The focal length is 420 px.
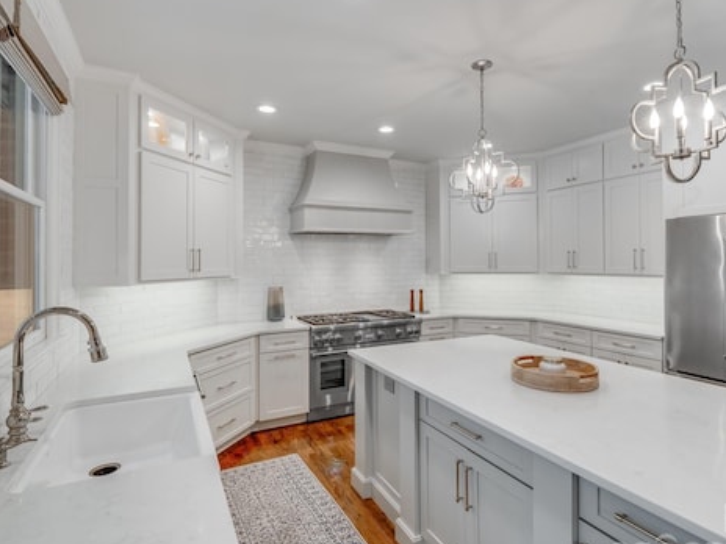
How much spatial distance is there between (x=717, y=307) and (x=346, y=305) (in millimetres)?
3230

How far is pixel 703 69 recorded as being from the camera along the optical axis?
245 cm

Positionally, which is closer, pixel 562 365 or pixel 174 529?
pixel 174 529

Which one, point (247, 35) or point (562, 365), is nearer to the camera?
point (562, 365)

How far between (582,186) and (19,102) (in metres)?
4.22

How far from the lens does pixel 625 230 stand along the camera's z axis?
3.61m

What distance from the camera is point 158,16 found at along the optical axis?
2008mm

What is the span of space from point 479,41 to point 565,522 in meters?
2.16

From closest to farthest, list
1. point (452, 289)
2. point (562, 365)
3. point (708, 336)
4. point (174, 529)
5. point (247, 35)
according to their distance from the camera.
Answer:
point (174, 529), point (562, 365), point (247, 35), point (708, 336), point (452, 289)

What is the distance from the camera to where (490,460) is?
1558mm

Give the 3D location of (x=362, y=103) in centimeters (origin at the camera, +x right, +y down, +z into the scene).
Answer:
(0, -126, 308)

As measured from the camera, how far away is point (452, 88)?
2.75 m

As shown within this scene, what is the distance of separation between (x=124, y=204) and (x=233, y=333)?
51.0 inches

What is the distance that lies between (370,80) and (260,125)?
52.1 inches

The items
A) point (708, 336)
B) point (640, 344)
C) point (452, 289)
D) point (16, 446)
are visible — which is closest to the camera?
point (16, 446)

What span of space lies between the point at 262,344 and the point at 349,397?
0.98 metres

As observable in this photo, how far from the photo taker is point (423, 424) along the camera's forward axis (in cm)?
199

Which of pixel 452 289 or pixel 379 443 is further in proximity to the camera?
pixel 452 289

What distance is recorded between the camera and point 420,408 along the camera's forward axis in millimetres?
2011

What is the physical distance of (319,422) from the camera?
12.8ft

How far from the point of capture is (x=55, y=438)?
1511 millimetres

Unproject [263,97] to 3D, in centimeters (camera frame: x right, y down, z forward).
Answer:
(-70, -125, 298)

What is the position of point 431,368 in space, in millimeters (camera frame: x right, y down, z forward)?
(349, 481, 2095)
